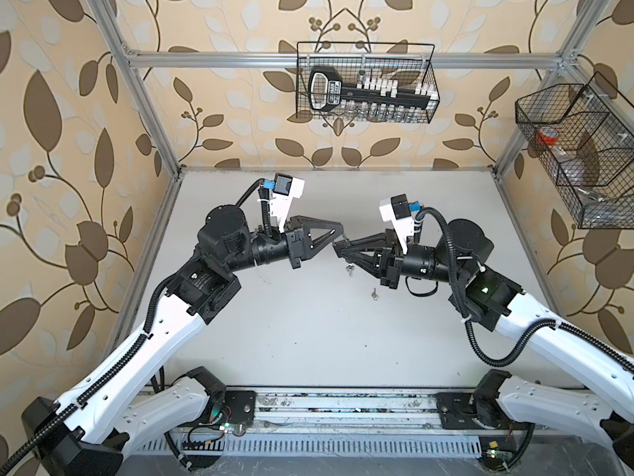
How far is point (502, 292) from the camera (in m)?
0.520
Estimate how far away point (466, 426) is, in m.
0.730
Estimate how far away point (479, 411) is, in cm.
67.1
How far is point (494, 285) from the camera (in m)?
0.530
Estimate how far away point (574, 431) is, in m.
0.523
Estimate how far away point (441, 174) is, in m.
1.220
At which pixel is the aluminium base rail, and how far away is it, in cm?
(357, 423), 74.4 cm
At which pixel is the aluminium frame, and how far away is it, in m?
(170, 193), 1.231 m
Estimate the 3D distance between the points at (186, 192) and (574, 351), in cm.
110.9
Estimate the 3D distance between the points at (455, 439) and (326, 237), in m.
0.537
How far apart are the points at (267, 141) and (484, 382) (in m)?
0.916
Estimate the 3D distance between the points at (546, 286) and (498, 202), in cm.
29.7
